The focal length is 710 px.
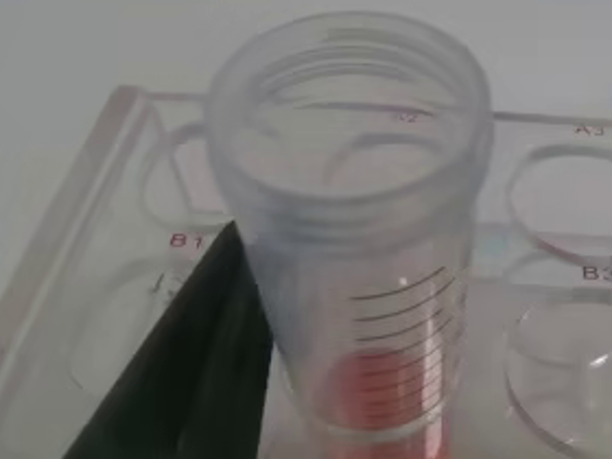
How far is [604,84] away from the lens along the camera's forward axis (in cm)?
24.9

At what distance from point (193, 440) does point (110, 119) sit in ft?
0.625

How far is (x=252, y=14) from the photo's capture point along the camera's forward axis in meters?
0.293

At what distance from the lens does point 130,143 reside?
0.827ft

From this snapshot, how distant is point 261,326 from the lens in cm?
11.6

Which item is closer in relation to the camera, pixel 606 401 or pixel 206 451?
pixel 206 451

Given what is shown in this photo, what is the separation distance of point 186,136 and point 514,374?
138mm

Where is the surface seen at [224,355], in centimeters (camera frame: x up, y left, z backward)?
(-1.8, 1.1, -10.1)

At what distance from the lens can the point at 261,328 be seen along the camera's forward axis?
4.56 inches

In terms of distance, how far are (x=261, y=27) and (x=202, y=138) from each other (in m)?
0.064

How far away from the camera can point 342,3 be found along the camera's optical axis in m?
0.292

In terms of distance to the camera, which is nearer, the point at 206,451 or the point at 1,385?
the point at 206,451

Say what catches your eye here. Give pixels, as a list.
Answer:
- clear tube rack [73, 311]

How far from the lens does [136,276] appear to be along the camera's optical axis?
0.704ft

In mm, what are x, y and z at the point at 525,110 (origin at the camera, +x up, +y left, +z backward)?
(42, -78, -246)

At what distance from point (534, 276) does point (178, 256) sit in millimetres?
105

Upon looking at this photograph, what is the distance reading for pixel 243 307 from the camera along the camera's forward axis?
0.361ft

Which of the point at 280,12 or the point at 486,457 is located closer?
the point at 486,457
